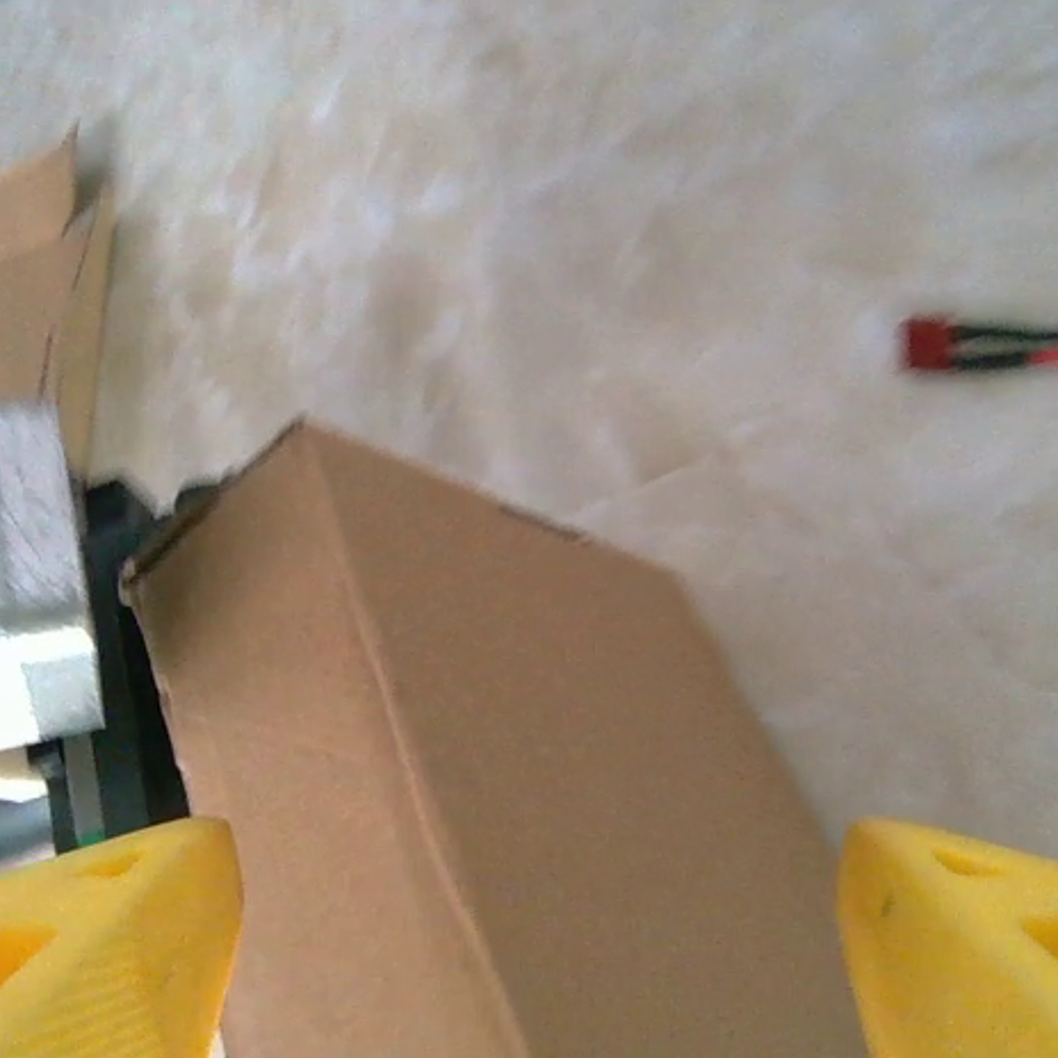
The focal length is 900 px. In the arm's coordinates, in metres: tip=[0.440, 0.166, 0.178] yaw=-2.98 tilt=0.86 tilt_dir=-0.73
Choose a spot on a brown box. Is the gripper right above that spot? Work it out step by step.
Brown box: at (525, 835)
Spot straight below the gripper: (916, 761)
Error right in the image ≈ -0.024 m
Error up in the image ≈ -0.003 m
Image right, in the arm's axes = (cos(yaw), sin(yaw)) = (cos(-2.98), sin(-2.98)) = (-0.987, -0.161)
Image up, in the arm's axes = (-sin(yaw), cos(yaw)) = (0.161, -0.987)
Move = error right · image right + error up · image up = -0.024 · (-0.987, -0.161) + (-0.003) · (0.161, -0.987) = (0.023, 0.007) m
New position = tip + move = (0.440, 0.166) + (0.023, 0.007) = (0.463, 0.173) m
Distance to move = √(0.023² + 0.007²) = 0.024 m
Lined up (within 0.02 m)? 0.024 ≥ 0.02, so no
